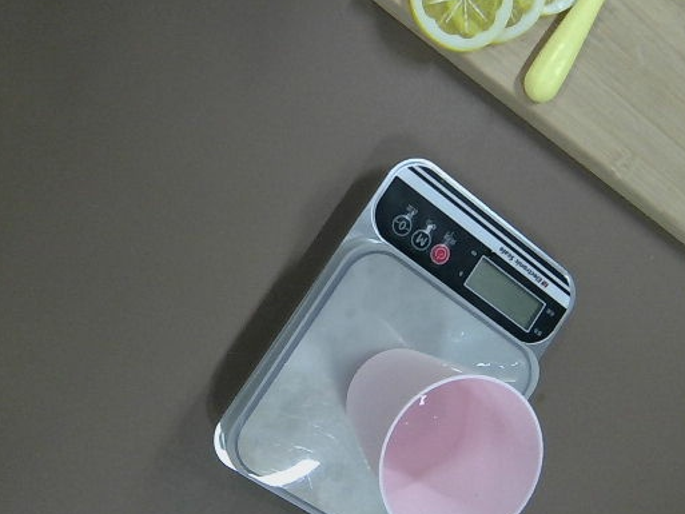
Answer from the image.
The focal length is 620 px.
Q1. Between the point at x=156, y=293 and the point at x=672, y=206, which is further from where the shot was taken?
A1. The point at x=672, y=206.

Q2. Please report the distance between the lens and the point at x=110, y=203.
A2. It's 0.328 m away.

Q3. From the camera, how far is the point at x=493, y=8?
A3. 0.346 m, roughly.

